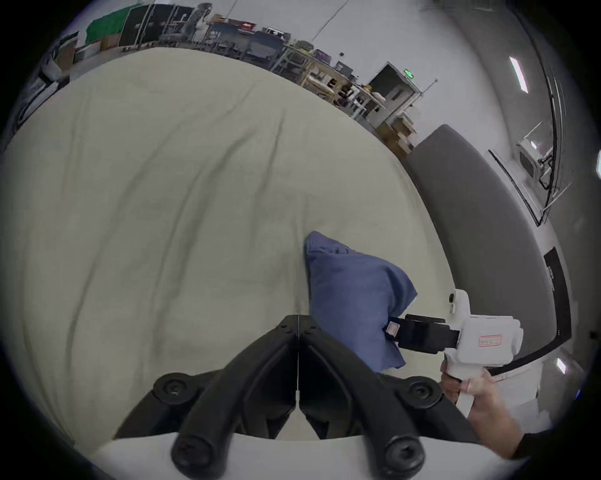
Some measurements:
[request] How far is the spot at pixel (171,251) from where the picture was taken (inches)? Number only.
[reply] 6.1
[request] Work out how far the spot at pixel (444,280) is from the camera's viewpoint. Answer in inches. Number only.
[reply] 22.0
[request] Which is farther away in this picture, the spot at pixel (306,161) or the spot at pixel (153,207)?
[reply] spot at pixel (306,161)
